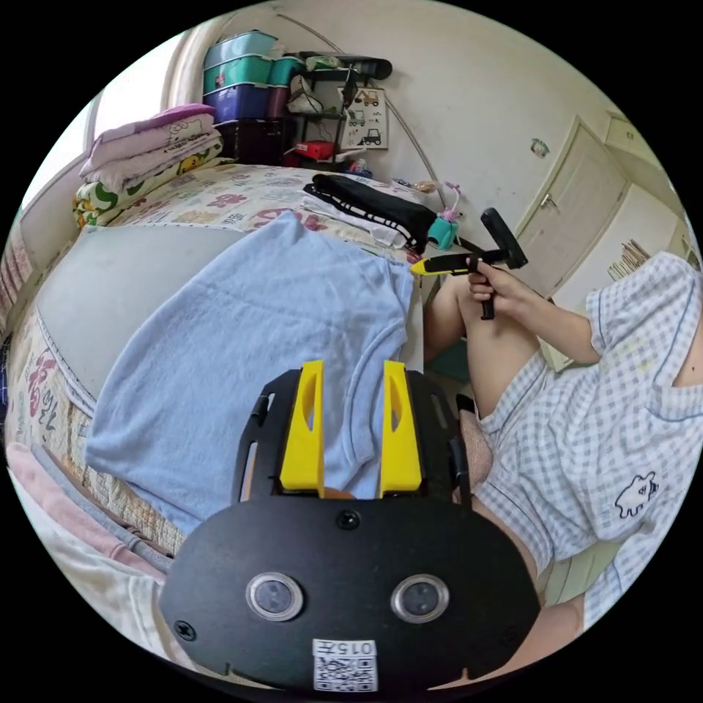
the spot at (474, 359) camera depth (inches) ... 17
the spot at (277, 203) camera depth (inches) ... 23
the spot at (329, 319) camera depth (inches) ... 12
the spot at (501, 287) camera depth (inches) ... 12
